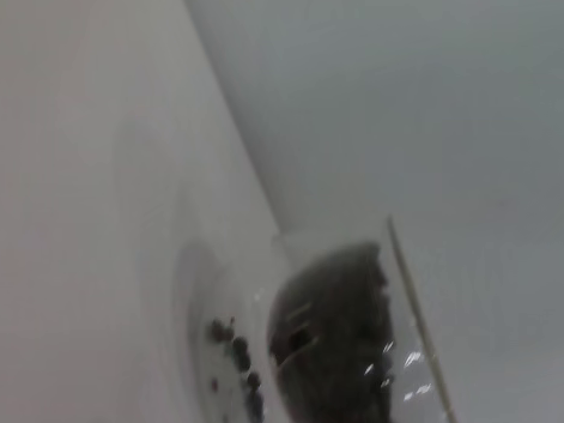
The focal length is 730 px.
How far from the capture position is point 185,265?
264mm

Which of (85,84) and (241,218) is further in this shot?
(241,218)

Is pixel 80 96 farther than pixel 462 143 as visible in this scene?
No

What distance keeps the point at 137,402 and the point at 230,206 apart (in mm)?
202

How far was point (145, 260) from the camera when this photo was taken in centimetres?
22.7

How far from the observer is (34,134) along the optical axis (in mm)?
181

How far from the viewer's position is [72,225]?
184 millimetres

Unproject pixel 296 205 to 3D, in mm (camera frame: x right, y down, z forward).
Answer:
(10, -4, 513)

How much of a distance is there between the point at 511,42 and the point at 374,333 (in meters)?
0.31

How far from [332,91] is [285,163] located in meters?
0.06

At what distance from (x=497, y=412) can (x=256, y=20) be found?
38.8 cm

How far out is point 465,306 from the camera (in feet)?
1.85

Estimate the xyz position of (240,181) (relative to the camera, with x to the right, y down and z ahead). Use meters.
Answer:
(-0.025, -0.018, 0.432)

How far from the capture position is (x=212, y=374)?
0.24m

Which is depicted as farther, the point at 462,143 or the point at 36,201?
the point at 462,143

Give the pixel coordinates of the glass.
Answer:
[367, 356]

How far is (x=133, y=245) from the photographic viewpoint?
22.1 centimetres

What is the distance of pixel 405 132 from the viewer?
489mm
